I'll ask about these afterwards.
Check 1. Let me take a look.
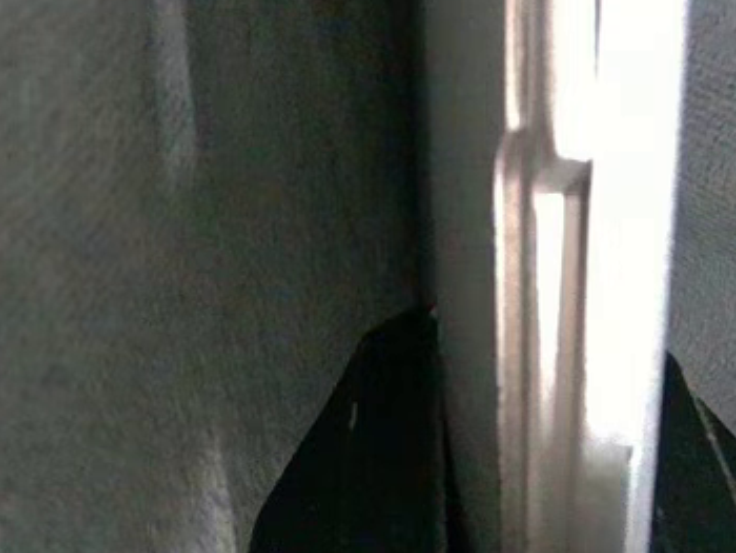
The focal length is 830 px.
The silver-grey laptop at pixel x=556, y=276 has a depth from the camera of 0.054 m.
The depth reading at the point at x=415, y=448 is 0.068 m.
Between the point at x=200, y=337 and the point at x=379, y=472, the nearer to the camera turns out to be the point at x=379, y=472.
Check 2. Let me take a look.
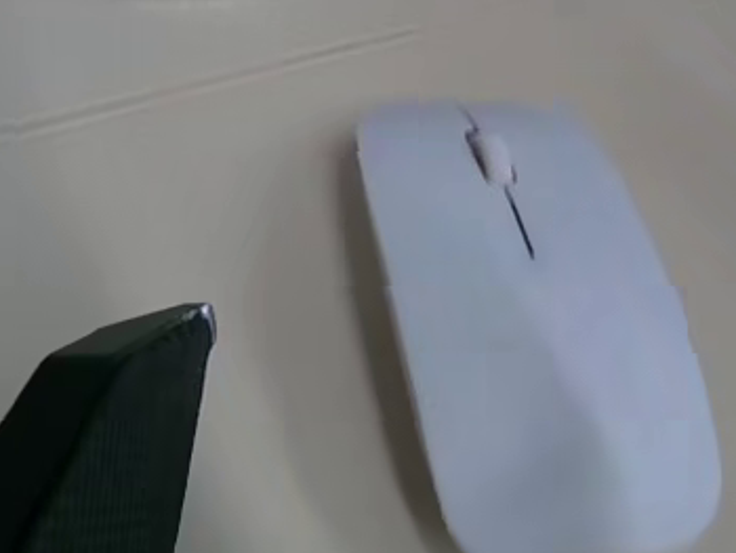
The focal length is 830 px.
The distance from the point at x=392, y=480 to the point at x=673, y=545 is 0.051 m.
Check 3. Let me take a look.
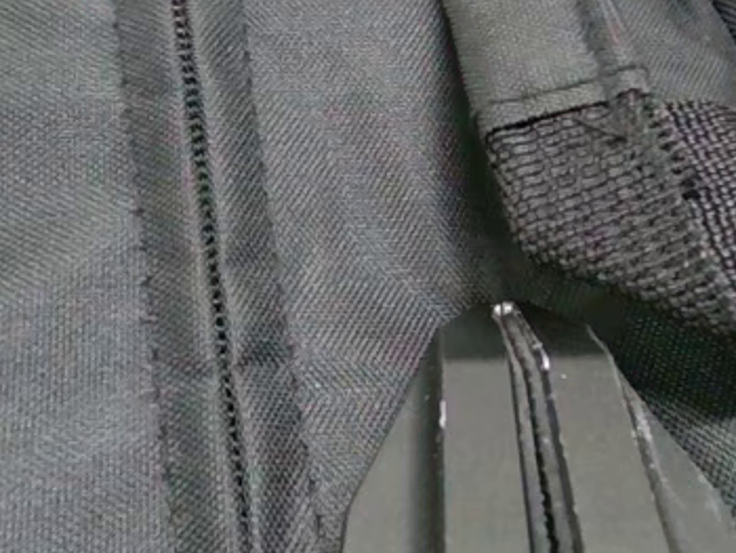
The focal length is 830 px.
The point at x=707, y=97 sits 0.118 m from the camera.
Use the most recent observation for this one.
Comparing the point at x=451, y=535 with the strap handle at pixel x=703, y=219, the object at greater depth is the strap handle at pixel x=703, y=219.
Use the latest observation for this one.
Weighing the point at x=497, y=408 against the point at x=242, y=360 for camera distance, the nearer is the point at x=497, y=408.
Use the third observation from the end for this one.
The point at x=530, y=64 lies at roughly 0.053 m from the camera.
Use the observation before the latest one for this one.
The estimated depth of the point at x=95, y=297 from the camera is 0.176 m.
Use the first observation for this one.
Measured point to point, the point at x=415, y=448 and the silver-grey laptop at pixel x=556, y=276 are 0.021 m apart.
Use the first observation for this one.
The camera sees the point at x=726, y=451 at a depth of 0.069 m.
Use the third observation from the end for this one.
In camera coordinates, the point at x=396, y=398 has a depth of 0.072 m.
